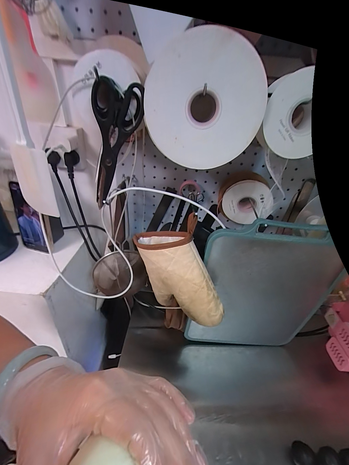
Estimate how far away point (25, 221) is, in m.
0.467
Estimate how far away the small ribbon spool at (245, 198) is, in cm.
46.4
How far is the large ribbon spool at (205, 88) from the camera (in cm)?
27.1
